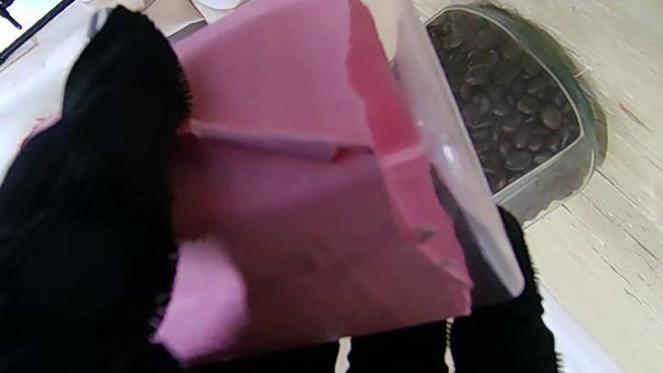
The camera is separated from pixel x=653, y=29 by 6.6 in.
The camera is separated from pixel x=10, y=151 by 34.1 in.
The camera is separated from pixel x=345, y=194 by 3.0 in.
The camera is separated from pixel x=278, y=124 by 3.1 in.
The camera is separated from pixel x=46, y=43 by 38.4 in.
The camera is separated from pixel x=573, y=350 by 20.6 in.
